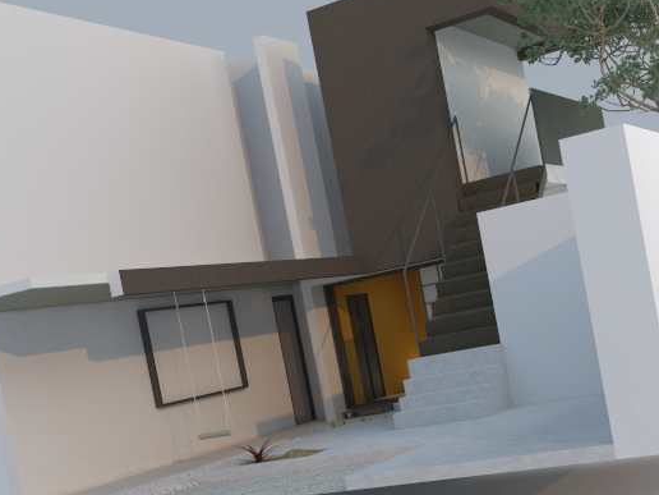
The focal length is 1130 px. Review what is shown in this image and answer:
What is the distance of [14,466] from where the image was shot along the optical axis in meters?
12.6

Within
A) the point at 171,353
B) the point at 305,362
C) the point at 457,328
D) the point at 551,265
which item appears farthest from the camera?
the point at 305,362

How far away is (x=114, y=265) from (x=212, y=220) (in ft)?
7.61

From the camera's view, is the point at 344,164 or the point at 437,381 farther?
the point at 344,164

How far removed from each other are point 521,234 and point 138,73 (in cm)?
615

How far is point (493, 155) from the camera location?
16.8 metres

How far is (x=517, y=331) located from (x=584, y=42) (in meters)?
3.91

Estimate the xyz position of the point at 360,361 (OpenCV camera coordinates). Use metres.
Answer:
(0.49, 1.79, 17.78)

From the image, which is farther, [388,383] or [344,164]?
[388,383]

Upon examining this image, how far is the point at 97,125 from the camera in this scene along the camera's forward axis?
14.9 m

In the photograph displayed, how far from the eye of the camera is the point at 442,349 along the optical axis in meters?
13.3

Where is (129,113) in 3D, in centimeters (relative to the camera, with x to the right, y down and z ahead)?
(-264, -176, 1555)

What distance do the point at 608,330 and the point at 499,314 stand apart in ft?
15.5

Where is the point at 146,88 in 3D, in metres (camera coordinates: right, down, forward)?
(-2.48, -2.13, 15.97)

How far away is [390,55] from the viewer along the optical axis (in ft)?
51.8

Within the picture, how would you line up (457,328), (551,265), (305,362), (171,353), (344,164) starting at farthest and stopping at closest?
(305,362), (344,164), (171,353), (457,328), (551,265)

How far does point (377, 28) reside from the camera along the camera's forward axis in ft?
52.1

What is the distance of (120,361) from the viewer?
14318 mm

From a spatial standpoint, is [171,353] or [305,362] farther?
[305,362]

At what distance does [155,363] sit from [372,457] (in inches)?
183

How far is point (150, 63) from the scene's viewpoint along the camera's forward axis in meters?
16.2

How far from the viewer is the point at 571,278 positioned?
12.3m

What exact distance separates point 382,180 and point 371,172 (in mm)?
219
